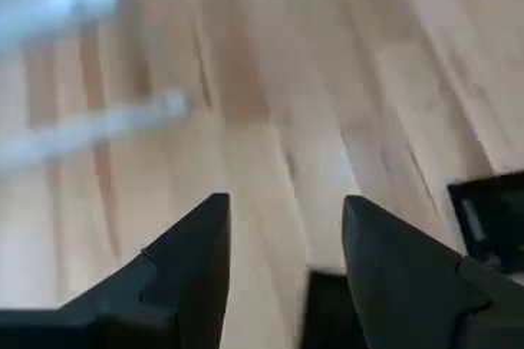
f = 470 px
Does the square plates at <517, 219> lie closer than 200 millimetres to the tips of the claw? no
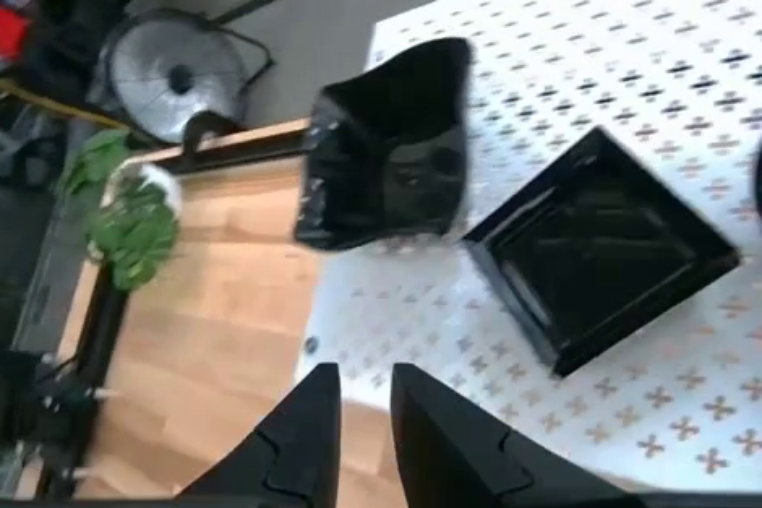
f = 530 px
Does the square black plate at <600, 250> lie closer than 70 millimetres to the tips of the claw? no
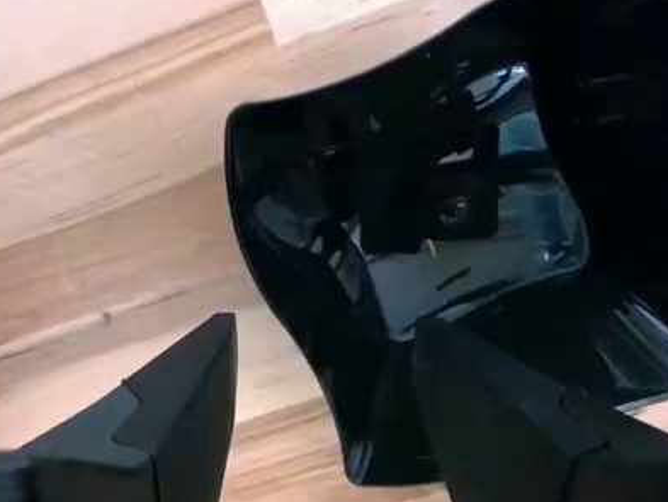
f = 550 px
Does the wavy-edged black dish at <536, 245> lie closer than 110 millimetres to the tips of the claw? yes
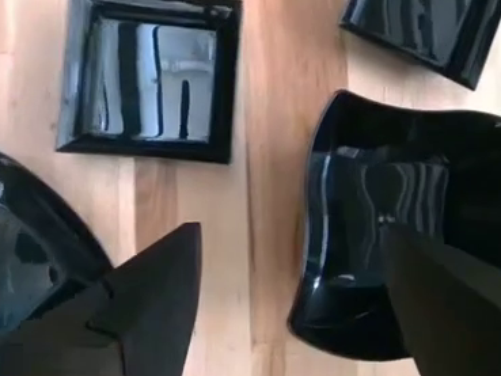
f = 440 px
Does the square plate at <151, 71> lie closer than 40 millimetres to the tips of the claw? no
